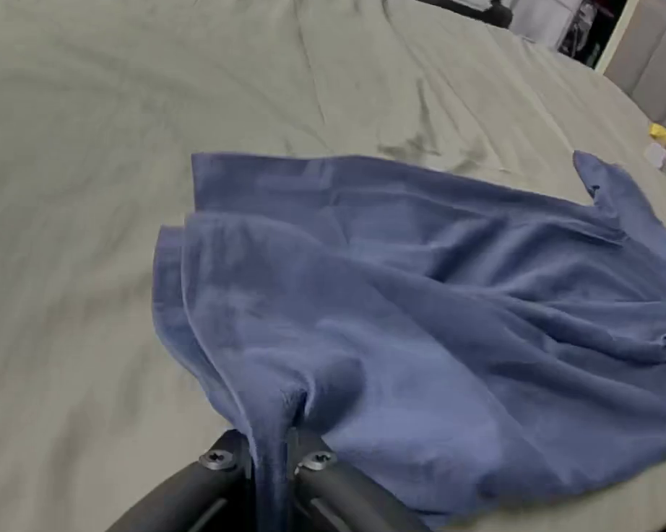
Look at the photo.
Given point (535, 89) and point (432, 167), return the one farther from the camera.
point (535, 89)
How far back from the lens is point (482, 503)?
178 millimeters
what depth is point (529, 491) at
184 millimeters
